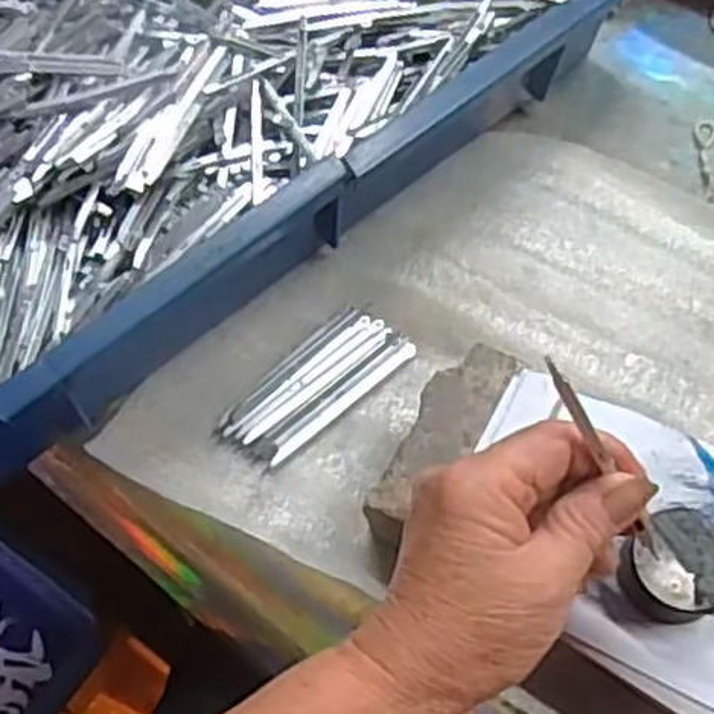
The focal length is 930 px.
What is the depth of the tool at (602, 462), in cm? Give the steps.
Edge pixels: (546, 358), (655, 553)
True span across the line of sight: about 7.5 cm
Span in pixels = sqrt((655 - 546)^2 + (553 - 358)^2) = 223 px
Distance = focal length * true span / span in pixels = 930 * 7.5 / 223 = 31.3 cm
